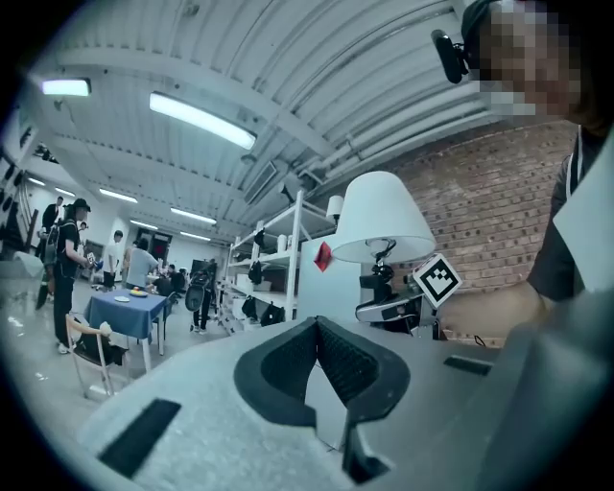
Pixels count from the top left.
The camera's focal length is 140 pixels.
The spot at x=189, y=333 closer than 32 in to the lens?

nope

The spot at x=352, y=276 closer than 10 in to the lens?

nope

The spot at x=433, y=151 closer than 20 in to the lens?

nope

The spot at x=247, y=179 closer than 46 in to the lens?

nope

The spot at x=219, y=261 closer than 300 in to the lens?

yep

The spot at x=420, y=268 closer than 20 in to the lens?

yep

